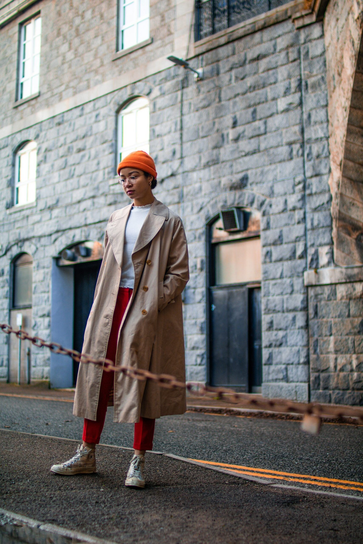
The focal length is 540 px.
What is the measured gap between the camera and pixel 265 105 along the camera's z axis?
10.3 metres

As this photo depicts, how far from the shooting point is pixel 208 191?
10.9 metres

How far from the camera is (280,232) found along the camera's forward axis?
32.1 ft

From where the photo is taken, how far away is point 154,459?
4.21 m

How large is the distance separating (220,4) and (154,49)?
1.79 metres

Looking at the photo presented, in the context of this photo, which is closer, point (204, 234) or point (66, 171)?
point (204, 234)

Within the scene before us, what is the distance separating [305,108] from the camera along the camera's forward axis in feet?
31.9

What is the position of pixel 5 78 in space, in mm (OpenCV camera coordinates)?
(-5354, -5879, 16422)

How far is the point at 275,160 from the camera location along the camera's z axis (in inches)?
395

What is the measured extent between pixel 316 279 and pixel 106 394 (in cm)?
630

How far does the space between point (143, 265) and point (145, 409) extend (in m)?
0.94

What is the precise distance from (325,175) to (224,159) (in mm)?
2226

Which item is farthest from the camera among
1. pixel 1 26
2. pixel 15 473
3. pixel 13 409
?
pixel 1 26

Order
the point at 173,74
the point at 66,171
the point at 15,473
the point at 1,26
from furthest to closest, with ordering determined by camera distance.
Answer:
the point at 1,26
the point at 66,171
the point at 173,74
the point at 15,473

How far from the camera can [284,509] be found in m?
3.03

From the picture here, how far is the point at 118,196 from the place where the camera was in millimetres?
12547

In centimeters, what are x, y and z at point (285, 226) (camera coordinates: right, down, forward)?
(188, -83, 974)

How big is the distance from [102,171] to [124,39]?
10.8 ft

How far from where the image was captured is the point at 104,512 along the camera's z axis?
2820 mm

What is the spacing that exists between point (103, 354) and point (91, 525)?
3.81 feet

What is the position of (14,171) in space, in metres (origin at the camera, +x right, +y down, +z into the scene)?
(-4.90, -2.96, 15.84)

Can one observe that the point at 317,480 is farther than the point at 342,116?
No
